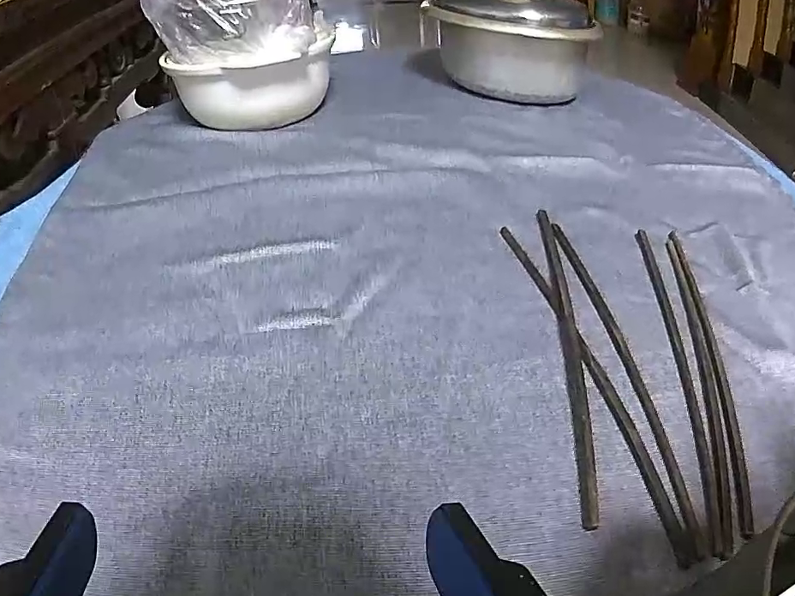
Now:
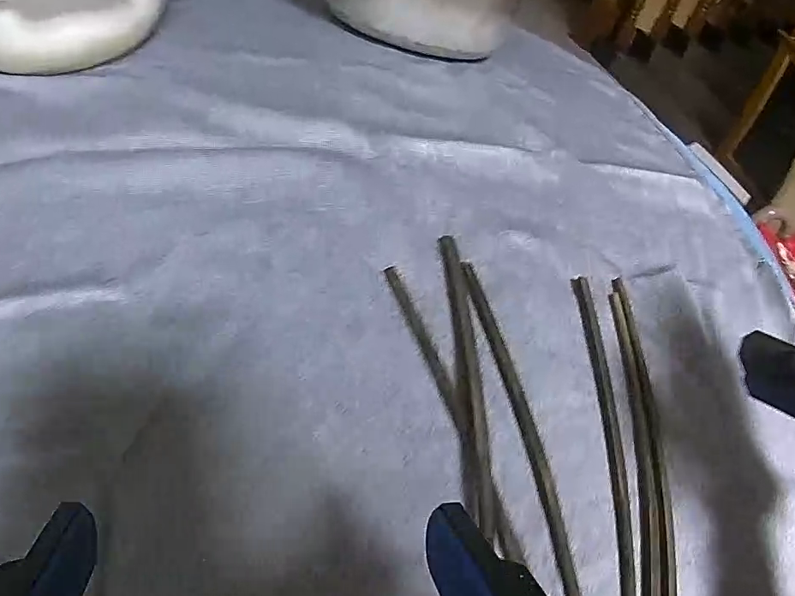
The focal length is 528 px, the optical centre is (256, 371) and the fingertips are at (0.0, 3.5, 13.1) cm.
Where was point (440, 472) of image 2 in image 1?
[543, 331]
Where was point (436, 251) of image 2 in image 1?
[534, 219]
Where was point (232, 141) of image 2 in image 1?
[392, 166]
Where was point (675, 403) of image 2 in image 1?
[722, 305]
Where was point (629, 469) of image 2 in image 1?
[685, 340]
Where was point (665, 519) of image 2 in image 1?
[718, 370]
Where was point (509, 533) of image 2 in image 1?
[595, 364]
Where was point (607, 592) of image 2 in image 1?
[678, 413]
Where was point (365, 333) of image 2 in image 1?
[488, 261]
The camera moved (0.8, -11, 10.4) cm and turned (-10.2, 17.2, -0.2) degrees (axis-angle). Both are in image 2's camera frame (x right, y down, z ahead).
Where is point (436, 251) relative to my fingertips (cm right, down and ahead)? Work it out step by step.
In image 1: (534, 219)
Lens distortion: too large to triangulate
Depth: about 24.5 cm
Right of the camera: about 8.9 cm
Down from the camera: about -6.0 cm
From the fingertips = (right, down, depth) - fingertips = (8.9, -6.0, 24.5) - (0.0, 3.5, 13.1) = (8.9, -9.5, 11.4) cm
If I closed now, would that point be between the fingertips? no
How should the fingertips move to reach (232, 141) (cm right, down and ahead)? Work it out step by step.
In image 1: (392, 166)
Lens distortion: too large to triangulate
Depth: about 27.5 cm
Right of the camera: about -1.4 cm
Down from the camera: about -12.9 cm
From the fingertips = (right, down, depth) - fingertips = (-1.4, -12.9, 27.5) - (0.0, 3.5, 13.1) = (-1.4, -16.4, 14.4) cm
If I closed now, would that point be between the fingertips? no
